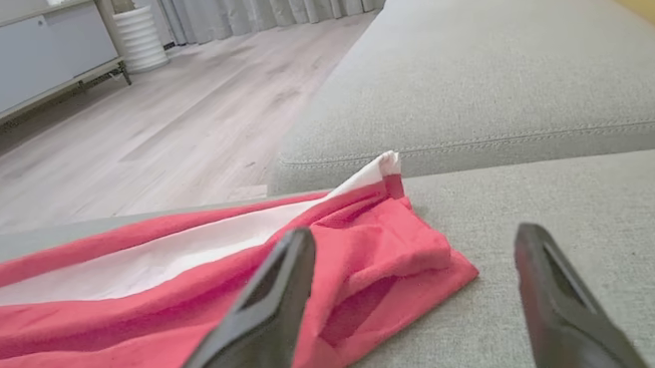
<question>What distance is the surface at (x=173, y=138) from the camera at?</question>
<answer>about 1.95 meters</answer>
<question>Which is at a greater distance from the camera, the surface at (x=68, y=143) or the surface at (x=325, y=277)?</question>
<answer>the surface at (x=68, y=143)</answer>
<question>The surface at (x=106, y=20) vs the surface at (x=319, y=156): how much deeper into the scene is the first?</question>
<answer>about 2.36 meters</answer>
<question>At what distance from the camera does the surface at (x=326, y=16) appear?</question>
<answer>about 3.67 meters</answer>
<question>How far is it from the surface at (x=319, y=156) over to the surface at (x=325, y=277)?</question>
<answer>about 0.35 meters</answer>
